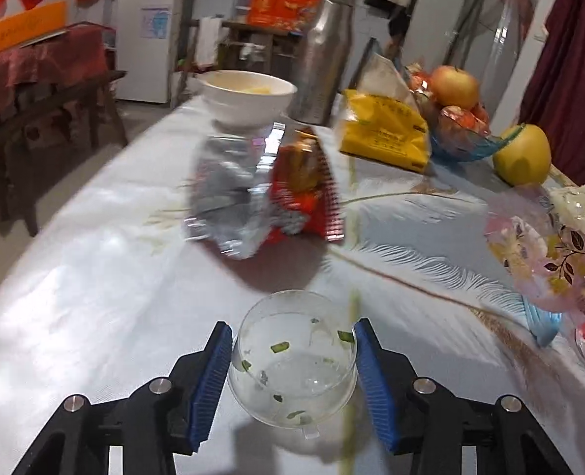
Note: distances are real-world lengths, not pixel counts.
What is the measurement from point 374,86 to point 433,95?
11.9 centimetres

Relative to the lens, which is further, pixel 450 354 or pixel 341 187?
pixel 341 187

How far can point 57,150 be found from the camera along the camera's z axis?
152.1cm

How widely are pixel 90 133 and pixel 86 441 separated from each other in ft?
6.914

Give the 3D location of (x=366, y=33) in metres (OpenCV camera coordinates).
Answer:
(0.576, -1.607, 1.937)

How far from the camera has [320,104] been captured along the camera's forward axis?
412 millimetres

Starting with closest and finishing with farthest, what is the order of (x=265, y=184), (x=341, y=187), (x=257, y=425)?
(x=257, y=425) < (x=265, y=184) < (x=341, y=187)

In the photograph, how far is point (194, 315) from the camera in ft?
0.540

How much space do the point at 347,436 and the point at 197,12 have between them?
2774 millimetres

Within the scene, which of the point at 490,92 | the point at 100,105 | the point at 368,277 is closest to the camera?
the point at 368,277

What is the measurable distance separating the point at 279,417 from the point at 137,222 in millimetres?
173

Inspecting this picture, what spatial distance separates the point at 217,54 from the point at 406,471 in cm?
220.6

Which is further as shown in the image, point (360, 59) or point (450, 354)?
point (360, 59)

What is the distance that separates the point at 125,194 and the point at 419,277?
10.06 inches

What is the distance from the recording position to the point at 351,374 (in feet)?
0.393

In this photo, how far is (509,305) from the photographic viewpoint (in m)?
0.227

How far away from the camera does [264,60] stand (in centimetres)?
175.9

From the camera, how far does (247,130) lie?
0.354 m

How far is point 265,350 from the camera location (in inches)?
5.01

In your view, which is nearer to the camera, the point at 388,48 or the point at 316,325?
the point at 316,325

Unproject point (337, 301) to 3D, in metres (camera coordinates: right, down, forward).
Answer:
(0.029, 0.042, 0.195)

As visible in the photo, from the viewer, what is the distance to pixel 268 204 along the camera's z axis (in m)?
0.170

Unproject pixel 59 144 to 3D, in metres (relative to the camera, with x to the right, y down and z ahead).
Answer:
(-1.608, -0.668, 1.573)
